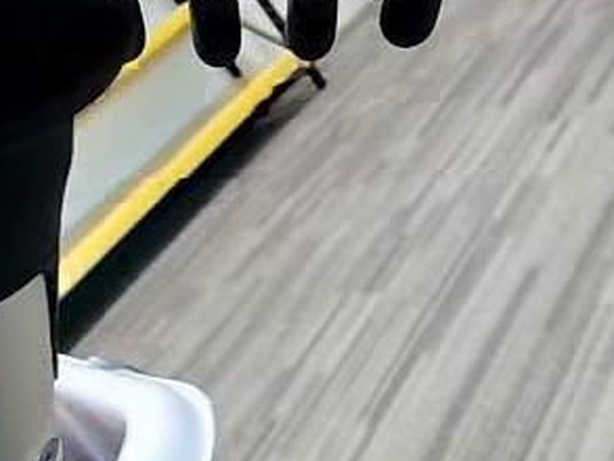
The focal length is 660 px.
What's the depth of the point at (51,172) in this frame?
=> Maybe 0.06m.
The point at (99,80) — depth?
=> That's 0.06m.
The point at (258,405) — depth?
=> The camera is 1.33m from the point at (258,405).
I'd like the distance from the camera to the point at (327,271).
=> It's about 1.56m away.
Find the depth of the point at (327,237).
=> It's about 1.69m away.
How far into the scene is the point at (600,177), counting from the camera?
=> I'd say 1.21m.
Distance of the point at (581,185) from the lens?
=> Looks like 1.23m.
